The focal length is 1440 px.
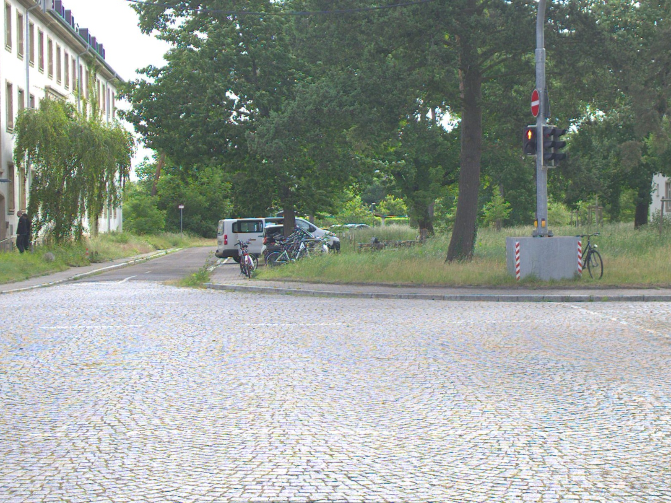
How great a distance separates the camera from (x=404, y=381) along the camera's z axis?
44.4 feet

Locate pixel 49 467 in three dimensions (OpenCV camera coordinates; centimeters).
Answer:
(-176, 132, 883)

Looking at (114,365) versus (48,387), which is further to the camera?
(114,365)

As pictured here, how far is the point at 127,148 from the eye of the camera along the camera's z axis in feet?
199

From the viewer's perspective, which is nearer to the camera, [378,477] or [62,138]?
[378,477]

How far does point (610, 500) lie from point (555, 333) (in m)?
11.5

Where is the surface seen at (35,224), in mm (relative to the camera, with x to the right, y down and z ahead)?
(-12201, -1079, 58284)

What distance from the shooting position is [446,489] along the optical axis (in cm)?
813

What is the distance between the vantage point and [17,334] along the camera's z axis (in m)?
19.8

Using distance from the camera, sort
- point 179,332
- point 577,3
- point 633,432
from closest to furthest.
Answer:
point 633,432 → point 179,332 → point 577,3

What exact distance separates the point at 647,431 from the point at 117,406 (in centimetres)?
428

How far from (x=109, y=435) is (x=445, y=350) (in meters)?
7.51

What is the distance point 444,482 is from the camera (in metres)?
8.32

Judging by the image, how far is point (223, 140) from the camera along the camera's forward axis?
49.8 m

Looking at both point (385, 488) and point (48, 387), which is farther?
point (48, 387)

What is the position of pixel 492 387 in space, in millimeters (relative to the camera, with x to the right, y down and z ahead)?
(1439, 1236, 13214)

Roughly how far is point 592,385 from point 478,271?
1866cm

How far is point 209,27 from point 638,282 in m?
27.2

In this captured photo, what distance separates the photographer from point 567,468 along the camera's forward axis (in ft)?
29.2

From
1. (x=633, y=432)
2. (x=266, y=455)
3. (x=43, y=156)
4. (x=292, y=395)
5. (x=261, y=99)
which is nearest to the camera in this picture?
(x=266, y=455)

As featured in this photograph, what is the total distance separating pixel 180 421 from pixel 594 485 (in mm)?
3664

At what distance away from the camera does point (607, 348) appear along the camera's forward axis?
1731 centimetres

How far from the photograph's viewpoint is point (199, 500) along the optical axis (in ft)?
25.4
